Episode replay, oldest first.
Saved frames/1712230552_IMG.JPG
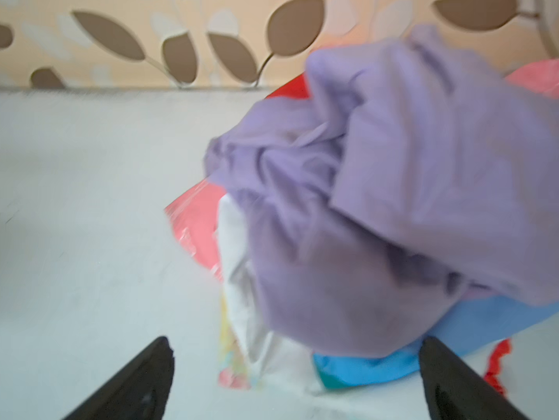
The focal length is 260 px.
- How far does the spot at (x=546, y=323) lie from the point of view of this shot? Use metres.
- 0.241 m
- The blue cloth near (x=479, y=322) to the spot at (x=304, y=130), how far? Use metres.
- 0.184 m
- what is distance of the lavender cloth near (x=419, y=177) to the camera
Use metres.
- 0.177 m
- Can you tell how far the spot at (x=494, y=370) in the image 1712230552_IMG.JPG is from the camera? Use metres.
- 0.221 m
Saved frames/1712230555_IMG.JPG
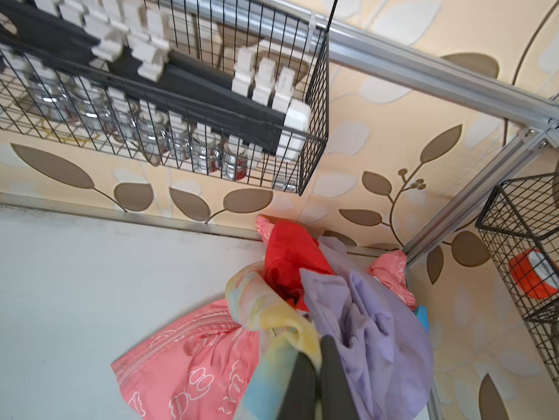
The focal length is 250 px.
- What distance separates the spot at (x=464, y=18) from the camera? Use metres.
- 0.261 m
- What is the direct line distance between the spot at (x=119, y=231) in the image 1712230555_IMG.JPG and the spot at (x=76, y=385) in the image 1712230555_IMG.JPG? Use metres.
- 0.247 m
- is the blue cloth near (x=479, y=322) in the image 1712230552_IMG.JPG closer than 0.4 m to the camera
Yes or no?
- yes
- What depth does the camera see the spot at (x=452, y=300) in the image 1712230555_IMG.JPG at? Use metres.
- 0.475 m
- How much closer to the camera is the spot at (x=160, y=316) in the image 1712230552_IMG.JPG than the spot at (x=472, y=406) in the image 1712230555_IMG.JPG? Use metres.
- 0.082 m
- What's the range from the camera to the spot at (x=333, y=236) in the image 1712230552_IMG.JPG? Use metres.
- 0.189 m
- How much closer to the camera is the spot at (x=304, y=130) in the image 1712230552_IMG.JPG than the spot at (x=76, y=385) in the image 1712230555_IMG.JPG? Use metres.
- 0.201 m
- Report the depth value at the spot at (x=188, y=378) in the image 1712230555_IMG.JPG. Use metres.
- 0.398 m
